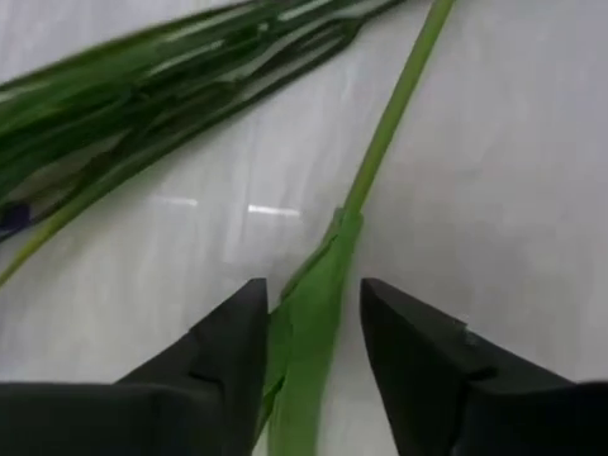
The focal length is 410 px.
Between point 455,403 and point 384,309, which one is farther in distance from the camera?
point 384,309

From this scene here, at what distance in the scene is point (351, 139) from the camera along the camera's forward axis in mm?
117

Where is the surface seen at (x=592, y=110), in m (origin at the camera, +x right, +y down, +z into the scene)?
(0.077, -0.031, 0.115)

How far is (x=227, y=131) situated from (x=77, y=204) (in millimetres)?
49

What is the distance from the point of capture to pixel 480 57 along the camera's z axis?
0.12 meters

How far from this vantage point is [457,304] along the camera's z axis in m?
0.12

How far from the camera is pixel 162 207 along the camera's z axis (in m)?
0.12

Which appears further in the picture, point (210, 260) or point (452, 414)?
point (210, 260)

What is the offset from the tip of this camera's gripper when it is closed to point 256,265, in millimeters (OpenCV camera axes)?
(-16, -9, 7)

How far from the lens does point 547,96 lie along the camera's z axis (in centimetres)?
11.6

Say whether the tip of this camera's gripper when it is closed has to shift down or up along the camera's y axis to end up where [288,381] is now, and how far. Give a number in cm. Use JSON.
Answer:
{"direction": "down", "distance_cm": 2.3}

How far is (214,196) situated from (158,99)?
3.2cm

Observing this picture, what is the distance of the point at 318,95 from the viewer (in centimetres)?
11.9

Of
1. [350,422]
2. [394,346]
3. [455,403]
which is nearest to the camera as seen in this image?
[455,403]

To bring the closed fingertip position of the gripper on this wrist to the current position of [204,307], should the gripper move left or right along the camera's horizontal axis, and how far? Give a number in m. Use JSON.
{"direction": "left", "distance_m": 0.032}

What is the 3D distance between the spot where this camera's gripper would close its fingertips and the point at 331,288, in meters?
0.007

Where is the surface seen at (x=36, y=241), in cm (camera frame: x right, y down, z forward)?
(-8.2, 0.4, 11.9)

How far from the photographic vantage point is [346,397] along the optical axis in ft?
0.38

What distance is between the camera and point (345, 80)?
119mm

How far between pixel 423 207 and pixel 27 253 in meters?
0.12

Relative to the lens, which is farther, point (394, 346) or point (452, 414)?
point (394, 346)

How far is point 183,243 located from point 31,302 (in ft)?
0.18

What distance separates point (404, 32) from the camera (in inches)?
4.66

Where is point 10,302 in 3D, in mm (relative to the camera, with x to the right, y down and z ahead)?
(-93, 23, 123)

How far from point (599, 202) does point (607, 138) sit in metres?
0.02

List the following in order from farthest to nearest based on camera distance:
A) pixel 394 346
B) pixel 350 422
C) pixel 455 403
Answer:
pixel 350 422 > pixel 394 346 > pixel 455 403
